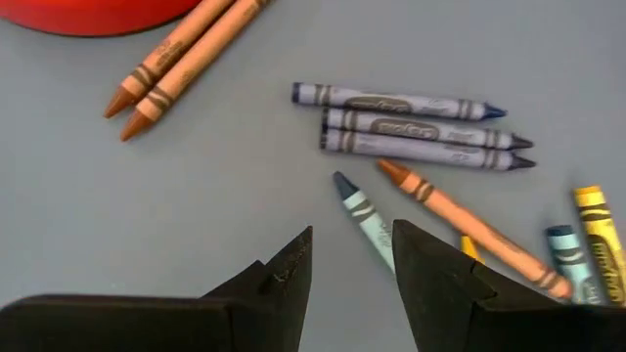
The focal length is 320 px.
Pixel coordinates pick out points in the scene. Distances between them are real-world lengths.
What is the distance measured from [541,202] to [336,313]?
3.90 inches

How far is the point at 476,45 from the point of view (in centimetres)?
14.4

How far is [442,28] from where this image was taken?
0.14 meters

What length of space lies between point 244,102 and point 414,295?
9.7 centimetres

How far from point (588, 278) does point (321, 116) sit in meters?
0.13

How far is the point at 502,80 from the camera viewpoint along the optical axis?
14.2cm

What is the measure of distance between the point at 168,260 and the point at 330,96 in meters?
0.09

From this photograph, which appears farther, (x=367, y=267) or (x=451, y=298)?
(x=367, y=267)

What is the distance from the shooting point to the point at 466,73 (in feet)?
0.46

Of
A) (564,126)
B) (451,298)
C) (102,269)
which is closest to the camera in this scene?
(451,298)

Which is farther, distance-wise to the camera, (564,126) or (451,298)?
(564,126)

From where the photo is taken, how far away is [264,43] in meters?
0.14

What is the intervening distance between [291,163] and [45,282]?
10.2 cm

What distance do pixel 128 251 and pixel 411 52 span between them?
5.66 inches

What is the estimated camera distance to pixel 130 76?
4.83 inches

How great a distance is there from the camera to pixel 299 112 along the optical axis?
13.3 cm

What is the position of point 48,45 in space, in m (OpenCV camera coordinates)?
(-0.111, -0.055, 0.130)

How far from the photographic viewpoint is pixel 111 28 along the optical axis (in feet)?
0.42

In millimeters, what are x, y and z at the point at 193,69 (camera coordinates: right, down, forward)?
(-49, -44, 126)

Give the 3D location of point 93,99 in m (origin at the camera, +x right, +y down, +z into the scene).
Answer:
(-0.091, -0.033, 0.128)

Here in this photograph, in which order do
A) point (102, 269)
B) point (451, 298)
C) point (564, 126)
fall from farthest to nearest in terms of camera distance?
1. point (564, 126)
2. point (102, 269)
3. point (451, 298)

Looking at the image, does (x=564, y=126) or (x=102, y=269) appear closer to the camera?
(x=102, y=269)

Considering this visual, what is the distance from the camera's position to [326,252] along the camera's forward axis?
0.413 feet
